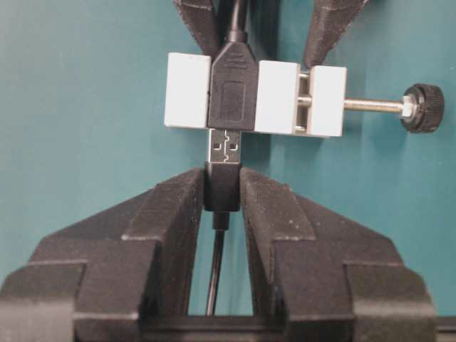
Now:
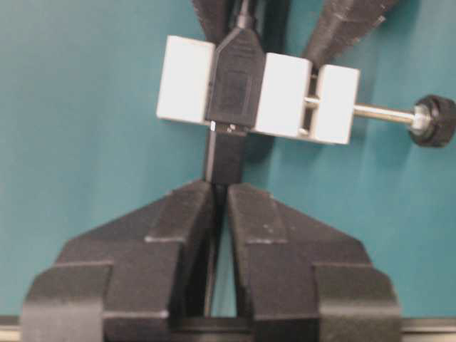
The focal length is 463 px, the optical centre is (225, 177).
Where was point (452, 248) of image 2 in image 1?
[434, 237]
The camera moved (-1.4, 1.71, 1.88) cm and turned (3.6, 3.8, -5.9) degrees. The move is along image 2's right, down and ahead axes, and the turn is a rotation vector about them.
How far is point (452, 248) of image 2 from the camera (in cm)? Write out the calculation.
In image 1: (434, 237)
Lens distortion: small
Corrected for the turn = (434, 237) rotated by (-3.6, -3.8, 5.9) degrees = (392, 284)
Shift in x = 392 − 452 = -60 px
Pixels from centre = 392 − 225 = 167 px
Depth = (focal length × move right − pixels from centre × move ahead) / shift = (463 × (-1.4) − 167 × 1.88) / (-60) = (-648.2 − 313.96) / (-60) = -962.16 / (-60) = 16.0 cm
